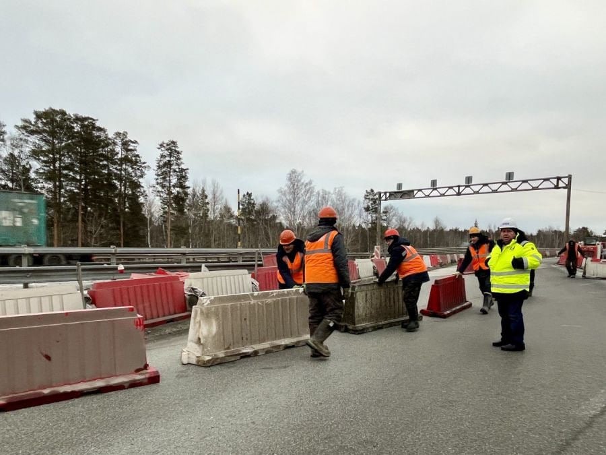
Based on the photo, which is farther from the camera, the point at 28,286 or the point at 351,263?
the point at 351,263

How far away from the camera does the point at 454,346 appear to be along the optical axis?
18.6 feet

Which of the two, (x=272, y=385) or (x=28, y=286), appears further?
(x=28, y=286)

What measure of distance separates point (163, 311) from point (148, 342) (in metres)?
1.43

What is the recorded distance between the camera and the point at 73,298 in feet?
21.9

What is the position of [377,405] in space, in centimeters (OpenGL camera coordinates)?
(71, -170, -350)

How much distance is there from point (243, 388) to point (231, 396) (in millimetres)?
227

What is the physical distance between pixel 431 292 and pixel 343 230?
4747cm

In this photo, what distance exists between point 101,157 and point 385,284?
37982 mm

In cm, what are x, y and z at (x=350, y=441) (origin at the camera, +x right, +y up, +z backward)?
(37, -165, -283)

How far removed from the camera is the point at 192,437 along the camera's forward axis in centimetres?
292

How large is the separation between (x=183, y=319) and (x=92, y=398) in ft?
14.5

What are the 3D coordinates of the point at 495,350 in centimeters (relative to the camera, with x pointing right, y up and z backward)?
(287, -183, -547)

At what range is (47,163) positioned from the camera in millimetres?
33594

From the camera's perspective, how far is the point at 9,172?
1396 inches

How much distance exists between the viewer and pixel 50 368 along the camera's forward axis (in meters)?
3.70

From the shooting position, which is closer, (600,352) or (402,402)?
(402,402)

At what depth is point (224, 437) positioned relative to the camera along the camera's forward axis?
2928 mm

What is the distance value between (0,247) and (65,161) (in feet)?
63.9

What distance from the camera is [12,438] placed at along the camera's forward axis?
115 inches

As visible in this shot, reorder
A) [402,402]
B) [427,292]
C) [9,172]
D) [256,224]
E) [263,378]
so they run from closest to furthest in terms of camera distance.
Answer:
[402,402] → [263,378] → [427,292] → [9,172] → [256,224]

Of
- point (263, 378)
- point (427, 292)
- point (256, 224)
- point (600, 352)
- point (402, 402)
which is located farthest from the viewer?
point (256, 224)

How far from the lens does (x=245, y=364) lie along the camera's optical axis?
15.9ft
